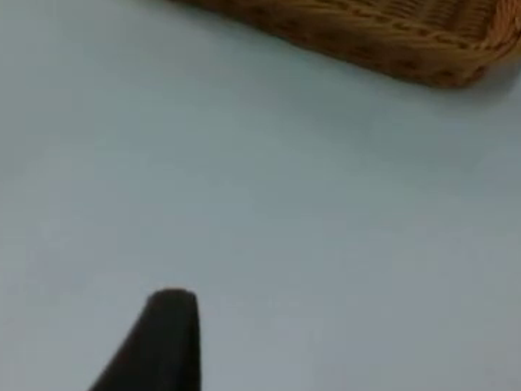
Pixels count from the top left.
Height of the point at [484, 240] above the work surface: 0.0 in
